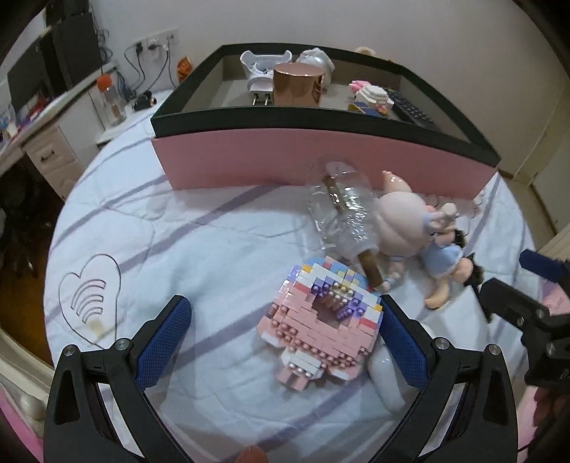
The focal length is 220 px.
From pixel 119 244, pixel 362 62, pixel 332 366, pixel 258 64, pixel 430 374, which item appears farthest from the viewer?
pixel 362 62

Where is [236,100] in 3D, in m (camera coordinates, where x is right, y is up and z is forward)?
(-0.049, 0.150, 0.212)

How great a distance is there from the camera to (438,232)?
103mm

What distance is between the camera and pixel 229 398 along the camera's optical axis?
0.081 meters

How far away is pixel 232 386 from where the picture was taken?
84 millimetres

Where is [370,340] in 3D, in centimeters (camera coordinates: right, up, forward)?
(3.9, -4.6, 8.1)

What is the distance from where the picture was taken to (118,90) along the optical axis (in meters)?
0.726

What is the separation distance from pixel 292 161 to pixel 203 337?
0.112 m

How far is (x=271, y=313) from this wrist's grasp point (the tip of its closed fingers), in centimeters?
4.1

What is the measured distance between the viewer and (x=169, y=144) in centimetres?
11.4

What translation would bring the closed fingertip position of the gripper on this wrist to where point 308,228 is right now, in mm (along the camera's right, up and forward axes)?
(18, 38, 2)

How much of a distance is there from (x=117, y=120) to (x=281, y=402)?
112.7 centimetres

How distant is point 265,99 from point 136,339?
8.89 inches

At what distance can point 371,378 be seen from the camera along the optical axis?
87 mm

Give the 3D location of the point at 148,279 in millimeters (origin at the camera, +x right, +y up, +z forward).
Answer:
(-76, -26, 109)

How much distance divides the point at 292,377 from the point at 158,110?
163mm

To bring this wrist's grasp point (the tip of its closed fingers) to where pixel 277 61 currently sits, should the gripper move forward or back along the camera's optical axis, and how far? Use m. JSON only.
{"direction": "forward", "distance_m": 0.055}

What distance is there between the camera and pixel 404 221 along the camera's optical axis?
0.335ft

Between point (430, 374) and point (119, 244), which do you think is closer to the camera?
point (430, 374)

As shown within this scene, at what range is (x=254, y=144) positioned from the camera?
119mm

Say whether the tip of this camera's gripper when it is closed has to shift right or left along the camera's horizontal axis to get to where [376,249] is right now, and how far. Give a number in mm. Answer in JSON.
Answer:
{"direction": "right", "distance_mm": 47}

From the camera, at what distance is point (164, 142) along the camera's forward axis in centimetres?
11.2

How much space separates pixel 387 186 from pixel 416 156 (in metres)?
0.042

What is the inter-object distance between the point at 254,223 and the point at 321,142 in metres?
0.063

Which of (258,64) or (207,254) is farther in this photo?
(258,64)

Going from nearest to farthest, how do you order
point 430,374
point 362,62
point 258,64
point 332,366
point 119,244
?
point 430,374, point 332,366, point 119,244, point 258,64, point 362,62

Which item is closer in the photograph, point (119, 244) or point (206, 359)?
point (206, 359)
